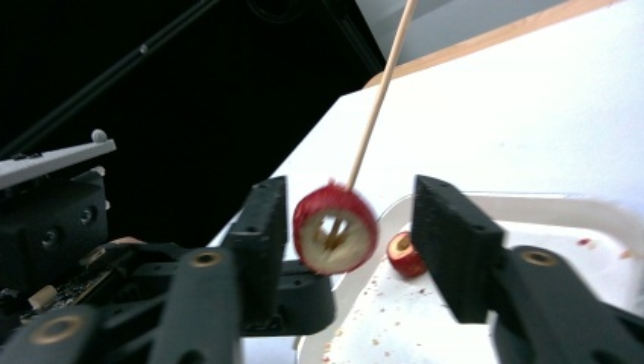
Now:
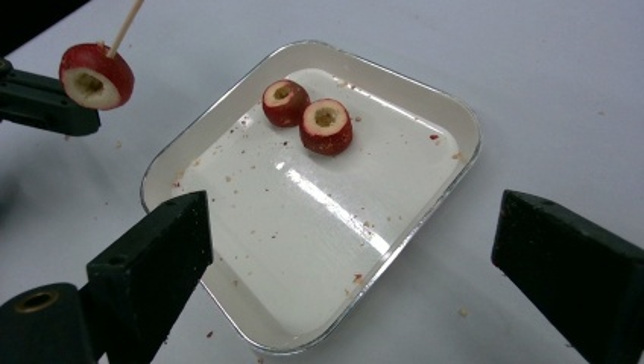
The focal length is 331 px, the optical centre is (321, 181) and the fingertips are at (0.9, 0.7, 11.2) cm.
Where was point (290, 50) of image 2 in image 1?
[399, 206]
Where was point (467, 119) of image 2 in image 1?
[613, 212]
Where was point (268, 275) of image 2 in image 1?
out of view
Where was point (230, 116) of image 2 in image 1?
[360, 279]
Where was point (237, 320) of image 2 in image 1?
out of view
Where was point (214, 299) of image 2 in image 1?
out of view
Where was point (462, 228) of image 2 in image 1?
out of view
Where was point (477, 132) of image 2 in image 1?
[638, 221]
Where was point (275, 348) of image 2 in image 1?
out of view
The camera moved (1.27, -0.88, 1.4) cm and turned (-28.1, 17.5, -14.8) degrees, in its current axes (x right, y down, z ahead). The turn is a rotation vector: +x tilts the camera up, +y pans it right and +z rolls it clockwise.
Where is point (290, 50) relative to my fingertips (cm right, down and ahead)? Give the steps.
In image 1: (399, 206)
Lens distortion: small
Corrected for the turn = (399, 206) rotated by (28.1, -17.5, 14.8) degrees = (310, 45)
Parallax in x = 310 − 290 = 20 px
Pixels from centre = 310 − 321 = -11 px
Depth = (focal length × move right − pixels from centre × move ahead) / parallax = (331 × 1.27 − (-11) × 1.4) / 20 = (420.37 − (-15.4)) / 20 = 435.77 / 20 = 21.8 cm
Right of the camera = (x − centre x) × depth / focal length = (290 − 321) × 21.8 / 331 = -2.0 cm
Down from the camera = (y − centre y) × depth / focal length = (50 − 181) × 21.8 / 331 = -8.6 cm
Offset = (right, down, depth) − fingertips = (-2.0, -8.6, 21.8) − (0.9, 0.7, 11.2) = (-2.9, -9.3, 10.6) cm
Between the fingers? no
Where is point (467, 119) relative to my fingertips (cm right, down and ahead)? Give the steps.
In image 1: (613, 212)
Lens distortion: small, but the shift is too small to rely on once the turn is undone
Depth ≈ 16.2 cm
Right of the camera = (x − centre x) × depth / focal length = (467 − 321) × 16.2 / 331 = 7.1 cm
Down from the camera = (y − centre y) × depth / focal length = (119 − 181) × 16.2 / 331 = -3.0 cm
Offset = (right, down, depth) − fingertips = (7.1, -3.0, 16.2) − (0.9, 0.7, 11.2) = (6.2, -3.7, 5.0) cm
Between the fingers? no
